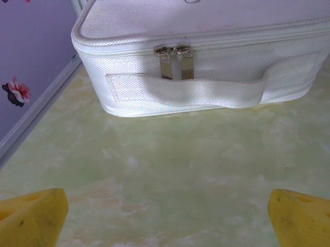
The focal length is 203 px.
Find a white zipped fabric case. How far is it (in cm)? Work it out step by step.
Position in the image: (206, 62)
Edges: (81, 58), (325, 58)
Size in the image = 325 - 81 = 244 px
Physical size ≈ 22.1 cm
Distance from the camera = focal length · physical size / size in the image = 203 · 22.1 / 244 = 18.4 cm
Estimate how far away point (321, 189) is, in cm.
15.8
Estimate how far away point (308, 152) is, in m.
0.181
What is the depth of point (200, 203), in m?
0.160
